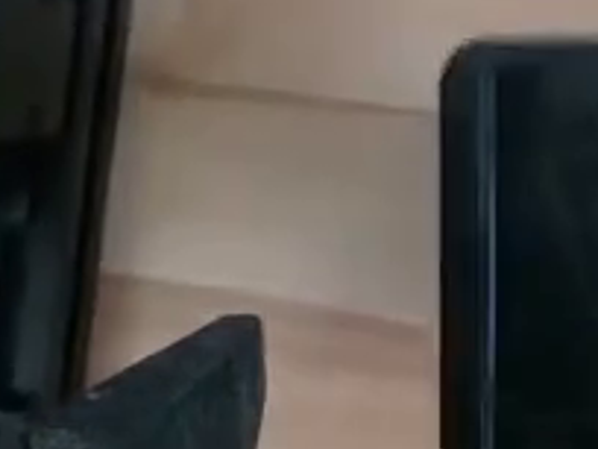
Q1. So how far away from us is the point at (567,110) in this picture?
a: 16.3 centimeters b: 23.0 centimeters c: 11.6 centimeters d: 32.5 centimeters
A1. c: 11.6 centimeters

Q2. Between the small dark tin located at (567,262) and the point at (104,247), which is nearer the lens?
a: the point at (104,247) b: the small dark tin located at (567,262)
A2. b: the small dark tin located at (567,262)

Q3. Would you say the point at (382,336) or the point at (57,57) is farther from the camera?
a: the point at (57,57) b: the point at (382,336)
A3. b: the point at (382,336)

